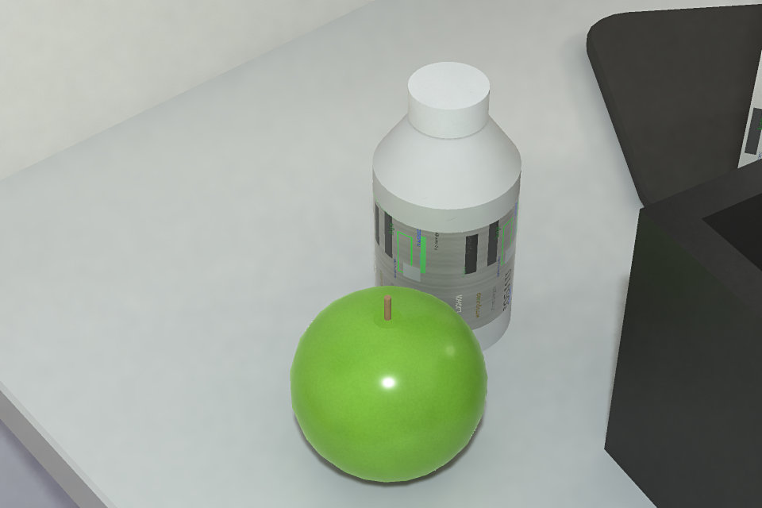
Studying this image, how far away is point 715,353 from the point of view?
44.0 cm

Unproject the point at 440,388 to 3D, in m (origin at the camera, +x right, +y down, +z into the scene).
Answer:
(0.020, 0.046, 0.481)

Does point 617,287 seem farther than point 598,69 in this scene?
No

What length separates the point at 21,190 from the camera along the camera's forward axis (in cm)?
65.0

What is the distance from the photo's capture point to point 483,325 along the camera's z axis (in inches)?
21.99

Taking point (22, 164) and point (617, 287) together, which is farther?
point (22, 164)

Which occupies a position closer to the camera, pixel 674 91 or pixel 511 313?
pixel 511 313

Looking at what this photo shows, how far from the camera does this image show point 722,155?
64.7 cm

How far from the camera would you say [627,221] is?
0.63 metres

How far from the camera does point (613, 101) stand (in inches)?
26.75

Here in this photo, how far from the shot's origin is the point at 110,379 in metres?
0.56

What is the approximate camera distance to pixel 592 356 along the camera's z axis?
56.6 cm

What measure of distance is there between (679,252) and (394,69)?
308 millimetres

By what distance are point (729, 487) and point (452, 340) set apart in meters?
0.11

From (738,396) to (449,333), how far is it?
105 mm

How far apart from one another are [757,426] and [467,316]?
0.15 meters

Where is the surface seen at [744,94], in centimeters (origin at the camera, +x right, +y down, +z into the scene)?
(17.8, -7.8, 68.2)
